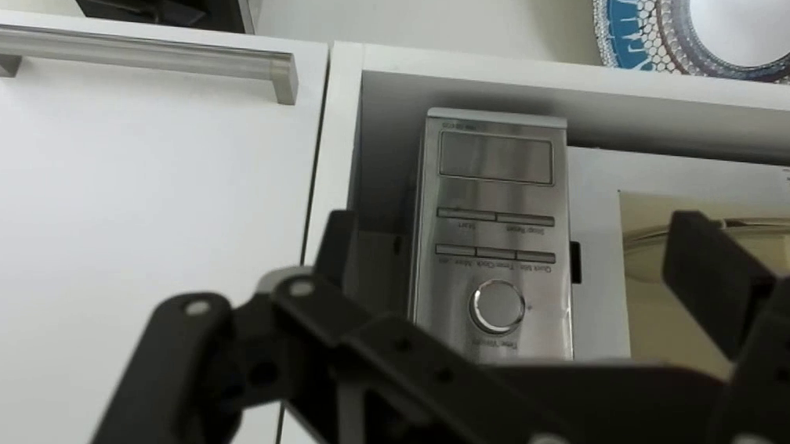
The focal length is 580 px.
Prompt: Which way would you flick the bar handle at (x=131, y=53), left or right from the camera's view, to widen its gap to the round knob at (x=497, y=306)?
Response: left

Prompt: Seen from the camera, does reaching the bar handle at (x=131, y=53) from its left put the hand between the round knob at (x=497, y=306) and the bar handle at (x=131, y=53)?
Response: no

